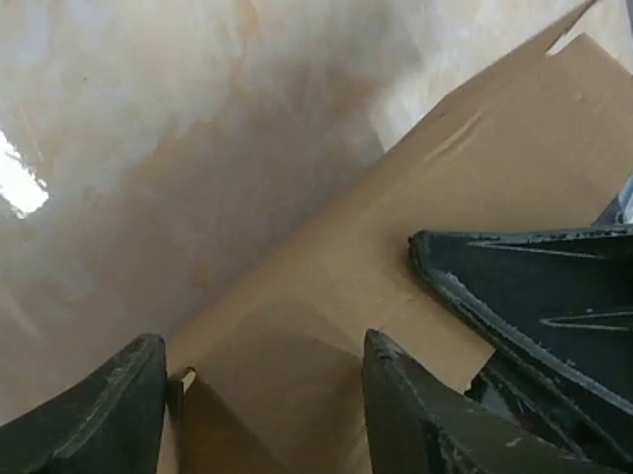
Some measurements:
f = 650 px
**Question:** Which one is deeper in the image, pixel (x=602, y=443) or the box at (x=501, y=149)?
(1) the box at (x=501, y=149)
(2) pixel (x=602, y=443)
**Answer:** 1

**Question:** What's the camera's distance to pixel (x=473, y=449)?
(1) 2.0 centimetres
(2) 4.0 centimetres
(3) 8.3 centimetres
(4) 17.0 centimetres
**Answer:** 3

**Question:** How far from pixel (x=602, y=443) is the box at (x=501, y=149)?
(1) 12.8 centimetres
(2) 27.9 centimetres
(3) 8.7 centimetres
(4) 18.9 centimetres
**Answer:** 3

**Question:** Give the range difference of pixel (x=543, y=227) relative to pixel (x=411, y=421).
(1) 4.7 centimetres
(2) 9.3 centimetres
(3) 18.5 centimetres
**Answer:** 2

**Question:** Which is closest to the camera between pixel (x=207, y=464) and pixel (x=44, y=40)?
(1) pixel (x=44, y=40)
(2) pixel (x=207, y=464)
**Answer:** 2

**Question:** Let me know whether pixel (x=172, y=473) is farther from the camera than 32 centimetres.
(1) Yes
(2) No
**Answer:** 2

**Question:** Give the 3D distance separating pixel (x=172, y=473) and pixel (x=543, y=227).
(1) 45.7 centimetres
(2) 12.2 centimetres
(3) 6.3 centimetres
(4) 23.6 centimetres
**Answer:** 2

